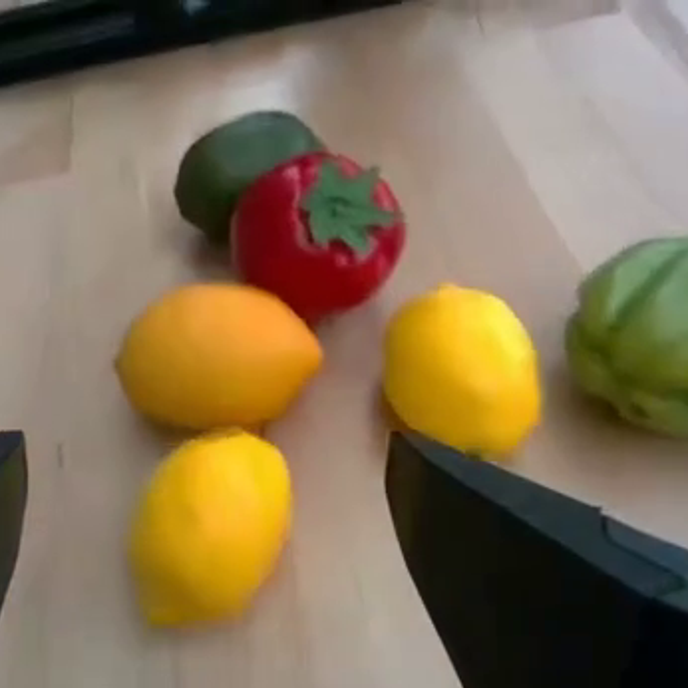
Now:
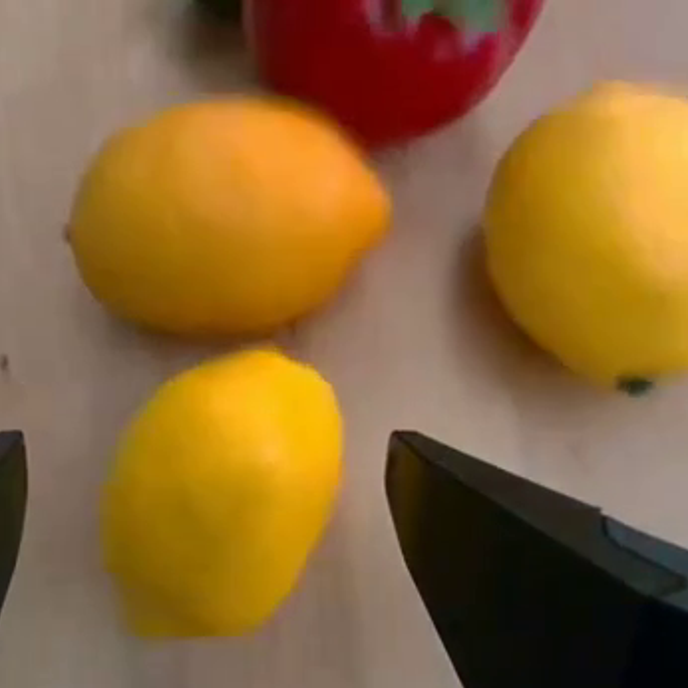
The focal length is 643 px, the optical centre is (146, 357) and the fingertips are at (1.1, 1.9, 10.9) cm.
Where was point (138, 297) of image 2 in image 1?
[161, 401]
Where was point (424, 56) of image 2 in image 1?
[332, 263]
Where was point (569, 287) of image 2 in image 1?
[427, 396]
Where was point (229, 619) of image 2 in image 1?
[215, 600]
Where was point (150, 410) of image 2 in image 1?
[163, 465]
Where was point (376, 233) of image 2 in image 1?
[313, 369]
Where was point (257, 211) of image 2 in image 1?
[237, 349]
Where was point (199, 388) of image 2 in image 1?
[198, 447]
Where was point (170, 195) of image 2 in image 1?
[184, 337]
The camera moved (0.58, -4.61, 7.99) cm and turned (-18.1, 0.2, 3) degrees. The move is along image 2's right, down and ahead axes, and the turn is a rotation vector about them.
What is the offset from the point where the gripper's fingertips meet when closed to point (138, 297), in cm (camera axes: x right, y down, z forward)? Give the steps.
Same point in image 1: (161, 401)
Lens distortion: small
With the camera's turn undone = (161, 401) rotated by (18.1, -0.2, -3) degrees = (156, 194)
Shift in y = 194 - 297 = -103 px
Pixels from centre = 194 - 357 = -163 px
Depth = (focal length · move down - pixels from centre · move ahead) / shift = (643 · (-4.61) - (-163) · 7.99) / (-103) = (-2964.23 - (-1302.37)) / (-103) = -1661.86 / (-103) = 16.1 cm
Right of the camera = (x - centre x) · depth / focal length = (138 - 146) · 16.1 / 643 = -0.2 cm
Down from the camera = (y - centre y) · depth / focal length = (297 - 357) · 16.1 / 643 = -1.5 cm
Offset = (right, down, depth) - fingertips = (-0.2, -1.5, 16.1) - (1.1, 1.9, 10.9) = (-1.3, -3.4, 5.2) cm
Between the fingers? no
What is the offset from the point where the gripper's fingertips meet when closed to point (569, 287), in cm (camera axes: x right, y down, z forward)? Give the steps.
Same point in image 1: (427, 396)
Lens distortion: small
With the camera's turn undone = (427, 396) rotated by (18.1, -0.2, -3) degrees = (430, 174)
Shift in x = 430 - 569 = -139 px
Pixels from centre = 430 - 146 = 284 px
Depth = (focal length · move right - pixels from centre · move ahead) / shift = (643 · 0.58 - 284 · 7.99) / (-139) = (372.94 - 2269.16) / (-139) = -1896.22 / (-139) = 13.6 cm
Right of the camera = (x - centre x) · depth / focal length = (569 - 146) · 13.6 / 643 = 8.9 cm
Down from the camera = (y - centre y) · depth / focal length = (287 - 357) · 13.6 / 643 = -1.5 cm
Offset = (right, down, depth) - fingertips = (8.9, -1.5, 13.6) - (1.1, 1.9, 10.9) = (7.8, -3.4, 2.7) cm
Between the fingers? no
